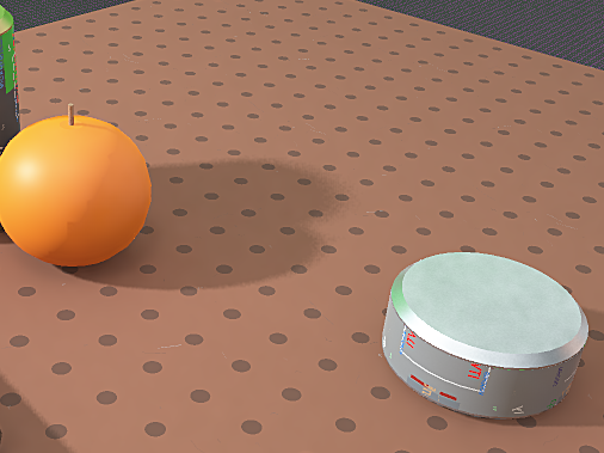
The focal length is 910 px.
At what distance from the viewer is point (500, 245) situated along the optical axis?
517mm

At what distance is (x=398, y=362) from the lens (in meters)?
0.397

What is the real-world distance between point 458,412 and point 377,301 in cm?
8.4

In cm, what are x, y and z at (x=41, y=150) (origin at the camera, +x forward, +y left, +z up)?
(41.5, 12.0, 3.5)

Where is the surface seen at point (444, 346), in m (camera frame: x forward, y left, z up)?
(0.375, -0.058, -0.049)

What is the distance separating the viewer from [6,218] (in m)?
0.422

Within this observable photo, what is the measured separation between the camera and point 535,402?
1.254 ft

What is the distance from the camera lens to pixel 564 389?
1.284 feet

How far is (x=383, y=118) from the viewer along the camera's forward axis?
2.153 ft

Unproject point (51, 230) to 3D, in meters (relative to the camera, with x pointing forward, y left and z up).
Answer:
(0.414, 0.115, -0.002)

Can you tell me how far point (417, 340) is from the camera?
0.382 m

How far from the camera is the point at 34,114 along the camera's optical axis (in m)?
0.605

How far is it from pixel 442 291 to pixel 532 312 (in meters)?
0.039

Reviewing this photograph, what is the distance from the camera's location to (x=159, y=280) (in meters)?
0.450
